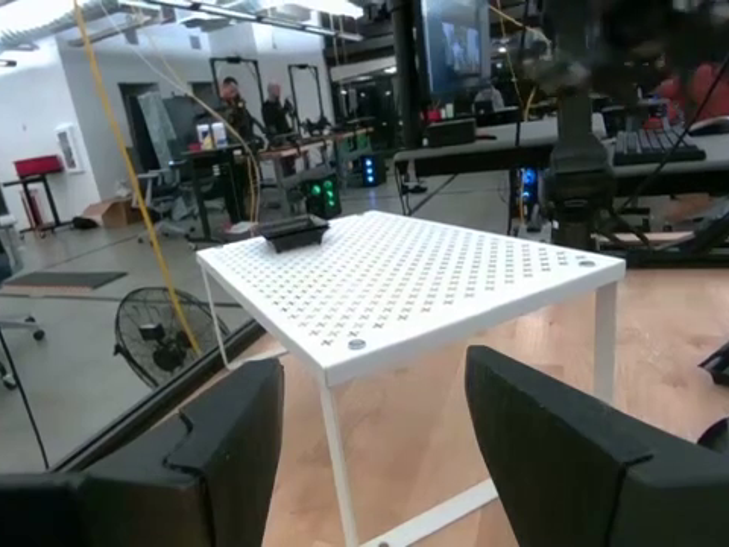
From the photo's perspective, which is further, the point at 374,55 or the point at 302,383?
the point at 374,55

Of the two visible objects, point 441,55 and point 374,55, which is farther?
point 374,55

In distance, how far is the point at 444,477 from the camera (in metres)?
0.35

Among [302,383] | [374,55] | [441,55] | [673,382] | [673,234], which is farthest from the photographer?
[374,55]

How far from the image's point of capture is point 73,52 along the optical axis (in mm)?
3980

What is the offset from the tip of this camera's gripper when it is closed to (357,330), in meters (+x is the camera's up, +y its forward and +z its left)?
(-0.010, 0.152, 0.005)

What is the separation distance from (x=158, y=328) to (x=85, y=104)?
3.33 m

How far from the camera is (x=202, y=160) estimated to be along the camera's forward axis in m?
3.49

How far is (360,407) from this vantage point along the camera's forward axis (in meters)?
0.44

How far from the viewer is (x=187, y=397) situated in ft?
1.64

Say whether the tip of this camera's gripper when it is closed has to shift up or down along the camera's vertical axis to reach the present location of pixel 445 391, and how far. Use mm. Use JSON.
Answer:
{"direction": "down", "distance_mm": 87}

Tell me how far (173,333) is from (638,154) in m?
1.49

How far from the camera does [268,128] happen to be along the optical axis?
393.3 cm

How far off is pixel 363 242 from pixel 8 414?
233.5cm

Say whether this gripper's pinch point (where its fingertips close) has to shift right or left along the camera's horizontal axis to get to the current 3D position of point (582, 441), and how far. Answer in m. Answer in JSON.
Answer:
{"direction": "right", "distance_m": 0.028}

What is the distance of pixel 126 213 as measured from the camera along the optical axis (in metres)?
4.32

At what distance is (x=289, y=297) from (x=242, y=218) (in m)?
3.62

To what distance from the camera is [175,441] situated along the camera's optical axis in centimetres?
6.4

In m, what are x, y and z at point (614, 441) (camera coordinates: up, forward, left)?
(-0.022, 0.066, -0.032)

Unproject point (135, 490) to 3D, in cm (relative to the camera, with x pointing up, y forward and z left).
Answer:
(-1.9, 4.1, 2.0)

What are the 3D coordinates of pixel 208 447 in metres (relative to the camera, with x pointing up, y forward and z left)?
(-0.023, 0.063, 0.021)

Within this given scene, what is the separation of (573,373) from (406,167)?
866 mm

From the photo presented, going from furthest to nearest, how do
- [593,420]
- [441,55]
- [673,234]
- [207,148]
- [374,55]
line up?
[374,55]
[207,148]
[441,55]
[673,234]
[593,420]

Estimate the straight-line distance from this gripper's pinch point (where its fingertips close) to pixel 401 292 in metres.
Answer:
0.20

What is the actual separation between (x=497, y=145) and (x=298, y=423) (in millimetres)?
885

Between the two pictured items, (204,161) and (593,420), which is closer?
(593,420)

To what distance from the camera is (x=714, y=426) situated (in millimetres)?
337
